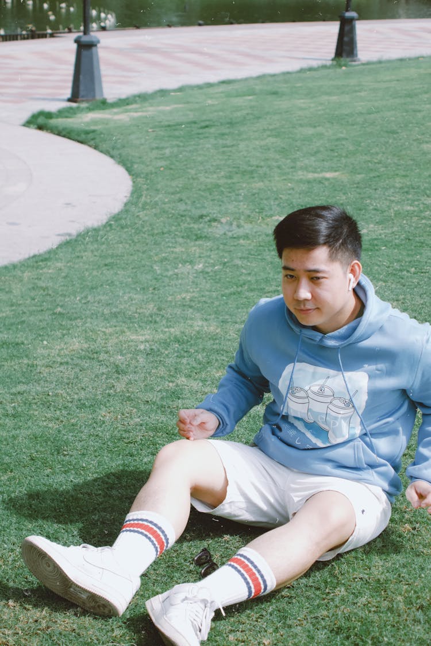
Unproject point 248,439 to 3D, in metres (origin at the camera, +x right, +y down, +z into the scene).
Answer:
(0.15, 0.51, 3.52)

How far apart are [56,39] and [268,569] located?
21.7 m

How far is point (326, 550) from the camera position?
2.51m

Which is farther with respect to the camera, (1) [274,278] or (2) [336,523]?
(1) [274,278]

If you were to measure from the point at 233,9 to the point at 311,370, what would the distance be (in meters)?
36.4

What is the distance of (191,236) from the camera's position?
6.43m

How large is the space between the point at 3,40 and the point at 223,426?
22.5m

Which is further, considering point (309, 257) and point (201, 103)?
point (201, 103)

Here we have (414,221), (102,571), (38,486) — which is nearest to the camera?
(102,571)

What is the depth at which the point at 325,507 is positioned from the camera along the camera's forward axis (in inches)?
98.2

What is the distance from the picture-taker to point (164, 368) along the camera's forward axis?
422cm

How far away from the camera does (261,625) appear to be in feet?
7.82

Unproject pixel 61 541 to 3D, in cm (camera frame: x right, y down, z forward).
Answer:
(-54, 77, 280)

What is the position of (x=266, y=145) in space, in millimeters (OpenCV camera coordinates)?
(577, -2015, 9078)

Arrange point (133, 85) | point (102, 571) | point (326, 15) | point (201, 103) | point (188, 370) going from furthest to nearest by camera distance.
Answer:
point (326, 15) > point (133, 85) > point (201, 103) > point (188, 370) > point (102, 571)

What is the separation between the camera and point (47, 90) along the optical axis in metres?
13.7

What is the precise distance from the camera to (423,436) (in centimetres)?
266

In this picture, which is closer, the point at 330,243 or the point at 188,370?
the point at 330,243

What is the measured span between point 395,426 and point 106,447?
52.0 inches

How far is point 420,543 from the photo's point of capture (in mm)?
2799

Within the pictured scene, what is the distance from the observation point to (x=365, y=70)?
44.1 ft

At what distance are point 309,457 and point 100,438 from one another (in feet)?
3.86

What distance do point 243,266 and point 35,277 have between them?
150 centimetres
